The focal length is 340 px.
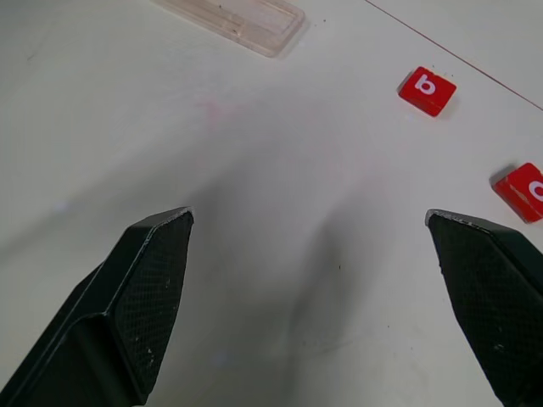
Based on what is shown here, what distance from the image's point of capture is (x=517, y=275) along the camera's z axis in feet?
0.209

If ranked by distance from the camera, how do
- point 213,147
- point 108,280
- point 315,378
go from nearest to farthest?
point 108,280, point 315,378, point 213,147

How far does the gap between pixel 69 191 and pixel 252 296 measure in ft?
0.324

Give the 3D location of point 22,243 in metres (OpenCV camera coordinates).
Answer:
(-0.106, 0.018, 0.144)

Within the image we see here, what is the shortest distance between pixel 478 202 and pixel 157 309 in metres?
0.209

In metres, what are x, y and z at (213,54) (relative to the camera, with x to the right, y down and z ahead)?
(-0.038, -0.104, 0.234)

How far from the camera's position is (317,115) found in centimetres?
22.1

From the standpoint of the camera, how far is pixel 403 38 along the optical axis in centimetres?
27.7

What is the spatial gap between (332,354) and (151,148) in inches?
5.36

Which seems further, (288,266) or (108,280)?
(288,266)

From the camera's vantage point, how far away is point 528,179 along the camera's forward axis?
209 millimetres

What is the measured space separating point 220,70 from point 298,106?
0.192 ft

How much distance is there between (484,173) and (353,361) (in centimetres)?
16.0

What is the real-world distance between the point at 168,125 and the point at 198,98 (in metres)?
0.031

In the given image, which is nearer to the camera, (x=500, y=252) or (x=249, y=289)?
(x=500, y=252)

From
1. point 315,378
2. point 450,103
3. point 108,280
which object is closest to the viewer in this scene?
point 108,280

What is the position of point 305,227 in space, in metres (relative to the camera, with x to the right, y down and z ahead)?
(0.020, 0.013, 0.175)

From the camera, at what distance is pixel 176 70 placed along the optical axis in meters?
0.219

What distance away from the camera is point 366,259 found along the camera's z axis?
17.2cm

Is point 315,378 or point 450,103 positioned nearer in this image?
point 315,378

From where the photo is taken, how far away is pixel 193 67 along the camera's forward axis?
0.224 meters

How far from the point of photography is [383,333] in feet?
0.505

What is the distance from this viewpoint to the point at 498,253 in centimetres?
6.9
